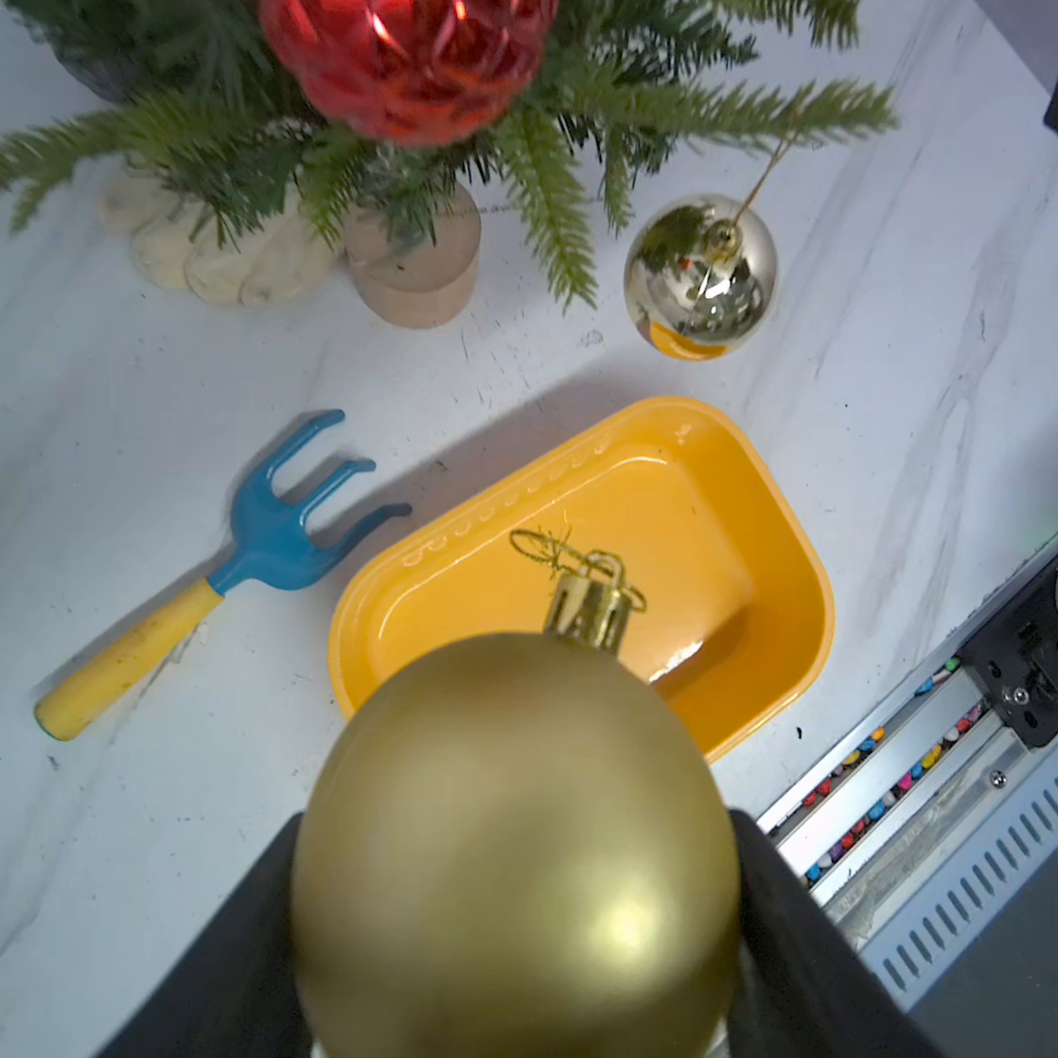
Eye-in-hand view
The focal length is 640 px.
More than 4 cm wide: is that true of the shiny gold ornament at pixel (702, 274)? -> Yes
hey which is further back, the matte gold ornament at pixel (516, 761) or the shiny gold ornament at pixel (702, 274)
Answer in a sentence. -> Ranking the matte gold ornament at pixel (516, 761) and the shiny gold ornament at pixel (702, 274) by depth, the farther comes out as the shiny gold ornament.
